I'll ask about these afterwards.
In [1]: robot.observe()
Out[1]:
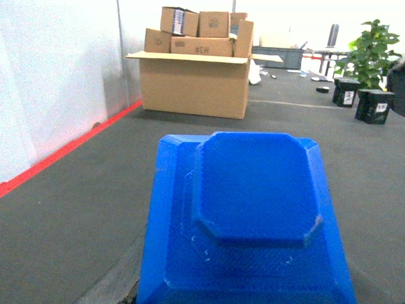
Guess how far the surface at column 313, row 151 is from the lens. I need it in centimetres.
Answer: I'd say 7.0 centimetres.
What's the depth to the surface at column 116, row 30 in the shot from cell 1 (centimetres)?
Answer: Roughly 104.7 centimetres from the viewpoint.
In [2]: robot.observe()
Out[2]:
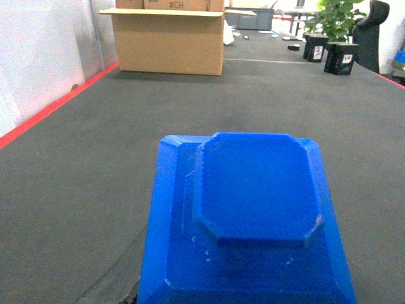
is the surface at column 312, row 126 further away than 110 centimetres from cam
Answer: No
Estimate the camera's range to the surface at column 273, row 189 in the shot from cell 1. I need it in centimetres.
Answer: The camera is 6.4 centimetres from the surface at column 273, row 189 in the shot from cell 1.
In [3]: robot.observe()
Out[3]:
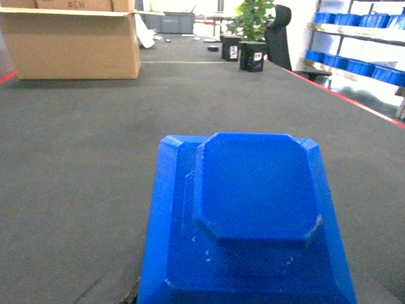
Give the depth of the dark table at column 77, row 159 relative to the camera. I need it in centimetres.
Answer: The camera is 53.3 centimetres from the dark table at column 77, row 159.
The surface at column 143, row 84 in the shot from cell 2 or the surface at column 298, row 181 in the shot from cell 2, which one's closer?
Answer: Going with the surface at column 298, row 181 in the shot from cell 2.
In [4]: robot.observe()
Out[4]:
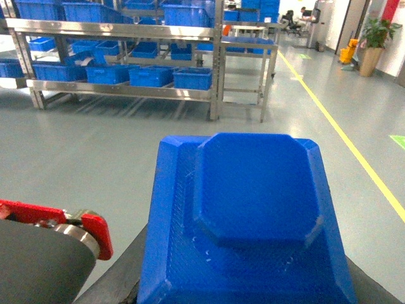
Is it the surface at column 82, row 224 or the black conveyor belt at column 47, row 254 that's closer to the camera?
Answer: That would be the black conveyor belt at column 47, row 254.
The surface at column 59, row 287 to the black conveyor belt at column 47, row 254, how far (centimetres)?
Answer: Approximately 4.5 centimetres.
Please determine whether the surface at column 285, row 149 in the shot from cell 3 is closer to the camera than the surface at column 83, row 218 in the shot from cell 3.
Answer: Yes
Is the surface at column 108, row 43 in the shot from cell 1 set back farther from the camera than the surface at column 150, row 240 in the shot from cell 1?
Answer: Yes
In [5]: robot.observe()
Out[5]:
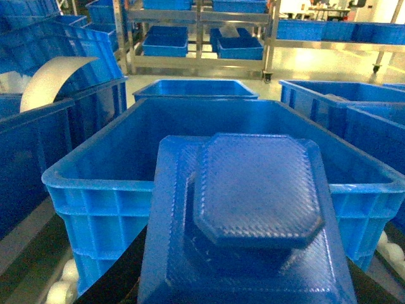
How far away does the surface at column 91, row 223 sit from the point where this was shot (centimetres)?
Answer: Roughly 20.9 centimetres.
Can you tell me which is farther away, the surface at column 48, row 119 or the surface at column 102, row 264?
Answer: The surface at column 48, row 119, it's more distant.
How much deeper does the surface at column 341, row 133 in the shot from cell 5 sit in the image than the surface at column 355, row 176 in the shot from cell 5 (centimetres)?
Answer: The surface at column 341, row 133 in the shot from cell 5 is farther by 31.0 centimetres.
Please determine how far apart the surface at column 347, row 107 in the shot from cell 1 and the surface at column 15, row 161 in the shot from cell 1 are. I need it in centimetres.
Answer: They're about 148.9 centimetres apart.
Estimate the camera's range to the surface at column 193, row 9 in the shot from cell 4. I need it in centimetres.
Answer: Somewhere near 212.3 centimetres.
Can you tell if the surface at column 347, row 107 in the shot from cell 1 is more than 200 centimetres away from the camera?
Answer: No
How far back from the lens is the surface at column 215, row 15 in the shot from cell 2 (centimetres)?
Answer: Its depth is about 90.5 centimetres.
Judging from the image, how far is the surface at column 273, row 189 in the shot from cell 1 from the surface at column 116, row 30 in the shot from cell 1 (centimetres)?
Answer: Around 118.8 centimetres, point to point.
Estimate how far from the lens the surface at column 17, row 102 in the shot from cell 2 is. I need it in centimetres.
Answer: 69.7 centimetres or so.
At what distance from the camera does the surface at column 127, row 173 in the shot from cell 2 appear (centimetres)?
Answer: Roughly 51.1 centimetres from the viewpoint.
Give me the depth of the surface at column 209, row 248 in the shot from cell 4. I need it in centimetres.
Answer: That's 6.1 centimetres.
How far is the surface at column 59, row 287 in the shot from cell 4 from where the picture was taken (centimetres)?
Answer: Its depth is about 32.0 centimetres.
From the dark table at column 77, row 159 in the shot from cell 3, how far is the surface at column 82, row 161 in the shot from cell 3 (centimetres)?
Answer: Approximately 2.0 centimetres.
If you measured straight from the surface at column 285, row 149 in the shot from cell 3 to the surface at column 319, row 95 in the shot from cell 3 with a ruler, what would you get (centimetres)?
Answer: Around 104.8 centimetres.
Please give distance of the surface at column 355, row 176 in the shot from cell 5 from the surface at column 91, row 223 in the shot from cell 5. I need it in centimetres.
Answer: ~27.4 centimetres
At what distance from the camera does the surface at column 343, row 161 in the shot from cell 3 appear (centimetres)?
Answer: Its depth is about 56.4 centimetres.
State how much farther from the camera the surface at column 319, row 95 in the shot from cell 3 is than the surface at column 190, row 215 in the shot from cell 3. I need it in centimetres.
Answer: Looks like 93.7 centimetres.
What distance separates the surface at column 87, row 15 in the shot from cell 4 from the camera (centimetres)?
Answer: 221.8 centimetres or so.
